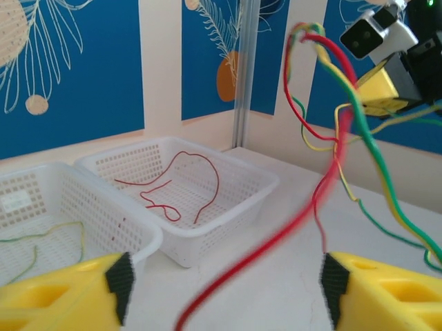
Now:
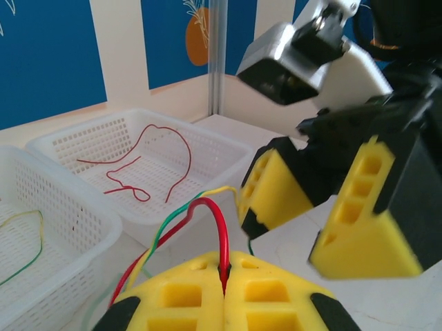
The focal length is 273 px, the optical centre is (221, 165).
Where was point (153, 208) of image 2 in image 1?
[183, 227]
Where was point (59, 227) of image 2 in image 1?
[99, 238]
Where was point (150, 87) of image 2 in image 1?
[183, 119]
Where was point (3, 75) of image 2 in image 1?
[64, 101]
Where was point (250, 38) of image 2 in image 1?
[275, 78]
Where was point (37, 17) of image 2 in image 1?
[98, 55]
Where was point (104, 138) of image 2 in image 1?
[139, 161]
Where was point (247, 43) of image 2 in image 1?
[272, 83]
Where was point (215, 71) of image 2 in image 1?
[241, 107]
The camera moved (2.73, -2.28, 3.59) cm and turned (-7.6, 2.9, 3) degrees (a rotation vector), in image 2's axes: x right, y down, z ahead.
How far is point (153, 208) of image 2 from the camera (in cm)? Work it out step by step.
Match in image 1: (183, 227)
Lens distortion: small
Corrected for the turn = (183, 227) rotated by (7.6, -2.9, -3) degrees = (172, 192)
Parallax in x = 172 - 153 = 19 px
Pixels from centre = 172 - 221 = -49 px
Depth = (focal length × move right - pixels from centre × move ahead) / parallax = (273 × 2.73 - (-49) × 3.59) / 19 = (745.29 - (-175.91)) / 19 = 921.2 / 19 = 48.5 cm
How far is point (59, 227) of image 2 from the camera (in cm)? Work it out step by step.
Match in image 1: (99, 238)
Lens distortion: small
Corrected for the turn = (99, 238) rotated by (7.6, -2.9, -3) degrees = (89, 208)
Parallax in x = 89 - 59 = 30 px
Pixels from centre = 89 - 221 = -132 px
Depth = (focal length × move right - pixels from centre × move ahead) / parallax = (273 × 2.73 - (-132) × 3.59) / 30 = (745.29 - (-473.88)) / 30 = 1219.17 / 30 = 40.6 cm
